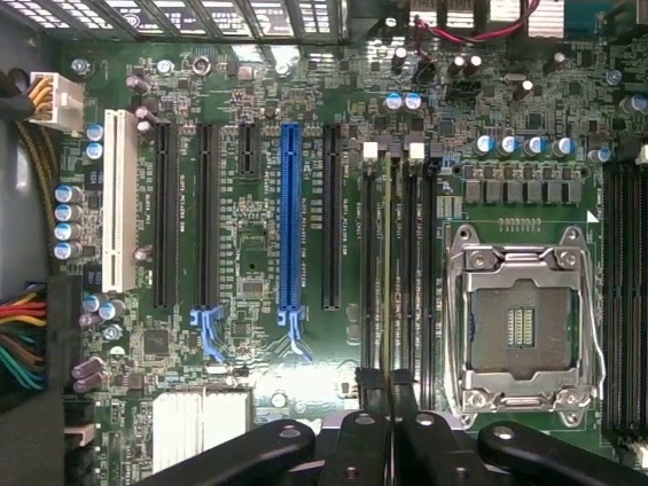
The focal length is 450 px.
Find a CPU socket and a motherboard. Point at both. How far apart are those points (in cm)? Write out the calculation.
CPU socket: at (521, 342), depth ≈ 23.2 cm
Motherboard: at (462, 217), depth ≈ 23.4 cm
Gap across the image ≈ 7.1 cm
Depth gap = 23.4 - 23.2 = 0.2 cm
Distance = √(gap across the image² + depth gap²) = √(7.1² + 0.2²) = 7.1 cm
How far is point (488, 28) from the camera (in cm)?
21.5
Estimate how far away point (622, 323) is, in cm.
23.5
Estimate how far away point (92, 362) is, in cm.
22.2
